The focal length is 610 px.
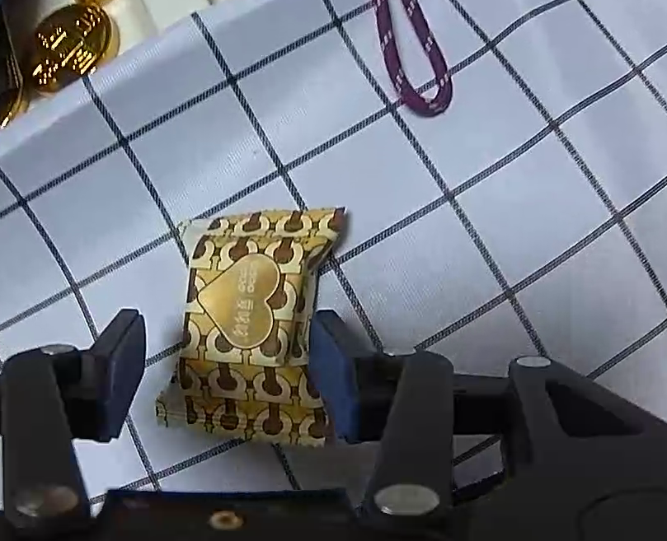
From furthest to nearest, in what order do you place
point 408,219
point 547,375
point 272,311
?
point 408,219 > point 272,311 > point 547,375

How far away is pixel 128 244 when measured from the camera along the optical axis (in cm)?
20.1

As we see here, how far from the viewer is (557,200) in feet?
0.601

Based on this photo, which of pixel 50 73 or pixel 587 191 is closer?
pixel 587 191

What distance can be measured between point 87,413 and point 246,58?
0.136 meters

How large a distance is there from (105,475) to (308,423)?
0.077 meters

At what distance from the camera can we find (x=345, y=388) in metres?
0.103

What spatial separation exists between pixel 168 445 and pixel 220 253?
2.57 inches

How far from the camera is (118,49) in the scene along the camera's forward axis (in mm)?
212

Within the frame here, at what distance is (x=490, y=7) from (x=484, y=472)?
150mm

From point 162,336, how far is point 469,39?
143mm

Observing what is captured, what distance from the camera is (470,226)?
187 mm

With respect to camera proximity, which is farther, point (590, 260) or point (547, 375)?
point (590, 260)

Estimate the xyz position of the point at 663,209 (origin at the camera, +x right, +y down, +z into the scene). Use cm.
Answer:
(10.6, -1.5, 17.6)

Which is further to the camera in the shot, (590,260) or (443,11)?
(443,11)

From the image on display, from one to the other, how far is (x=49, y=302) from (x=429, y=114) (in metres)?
0.145

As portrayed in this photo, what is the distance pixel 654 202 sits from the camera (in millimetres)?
177

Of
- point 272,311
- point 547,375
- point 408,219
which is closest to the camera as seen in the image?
point 547,375

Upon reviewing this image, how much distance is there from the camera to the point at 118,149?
0.628 feet

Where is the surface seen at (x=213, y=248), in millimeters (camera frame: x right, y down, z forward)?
(-36, -7, 183)

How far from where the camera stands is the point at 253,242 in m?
0.179

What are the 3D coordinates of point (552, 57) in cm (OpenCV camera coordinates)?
(7.6, -6.8, 19.0)

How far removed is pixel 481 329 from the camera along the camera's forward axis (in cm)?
18.1
